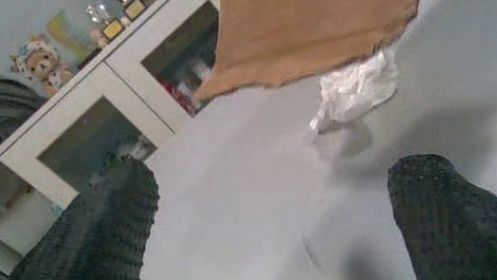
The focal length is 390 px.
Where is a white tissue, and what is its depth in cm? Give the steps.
Location: (355, 88)
Opposite edges: (320, 105), (397, 71)
Apparent size = √((397 − 320)² + (105 − 71)²) = 84 px
True size ≈ 7.2 cm
Distance = focal length × true size / apparent size = 390 × 7.2 / 84 = 33.4 cm
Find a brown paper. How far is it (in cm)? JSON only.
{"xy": [287, 6], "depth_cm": 14.1}
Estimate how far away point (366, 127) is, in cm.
30.5
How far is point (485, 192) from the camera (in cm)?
7.5
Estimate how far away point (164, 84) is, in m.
1.025
